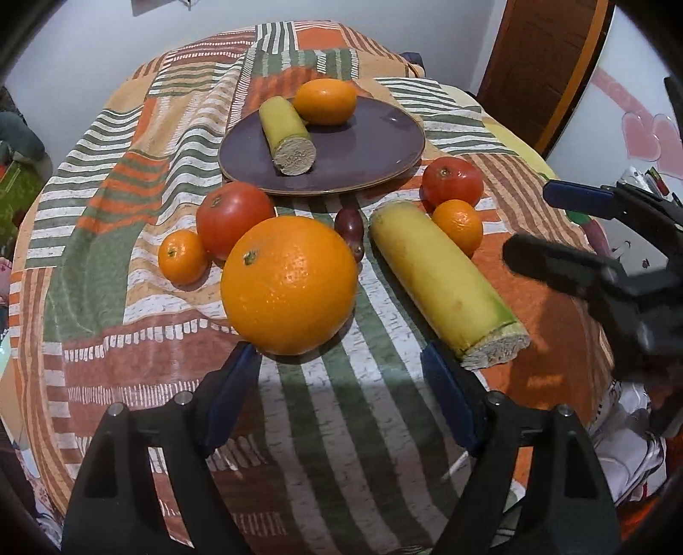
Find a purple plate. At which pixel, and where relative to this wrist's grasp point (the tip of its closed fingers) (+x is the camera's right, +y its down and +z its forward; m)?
[367, 150], offset (0.023, -0.149, 0.091)

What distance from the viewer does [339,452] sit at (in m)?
0.09

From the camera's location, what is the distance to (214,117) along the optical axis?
0.24 m

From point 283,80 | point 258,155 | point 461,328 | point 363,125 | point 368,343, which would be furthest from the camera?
point 283,80

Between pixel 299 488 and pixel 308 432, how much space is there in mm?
27

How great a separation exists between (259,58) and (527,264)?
20.53 inches

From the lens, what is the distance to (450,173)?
16.3 centimetres

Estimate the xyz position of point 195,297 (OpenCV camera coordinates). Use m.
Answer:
(-0.091, 0.014, 0.144)

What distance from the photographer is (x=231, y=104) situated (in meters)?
0.27

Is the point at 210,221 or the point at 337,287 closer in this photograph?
the point at 337,287

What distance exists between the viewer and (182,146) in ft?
0.66

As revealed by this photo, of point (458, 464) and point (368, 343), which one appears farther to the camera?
point (368, 343)

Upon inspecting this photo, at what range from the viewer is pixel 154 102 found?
274 millimetres

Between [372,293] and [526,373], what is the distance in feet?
0.34

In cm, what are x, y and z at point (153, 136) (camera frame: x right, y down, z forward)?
(-23.1, -17.0, 22.6)

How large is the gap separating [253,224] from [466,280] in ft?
0.37

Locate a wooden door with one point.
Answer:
(542, 64)

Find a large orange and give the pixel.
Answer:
[290, 284]

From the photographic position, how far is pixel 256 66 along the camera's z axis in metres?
0.33

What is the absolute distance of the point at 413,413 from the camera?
102mm
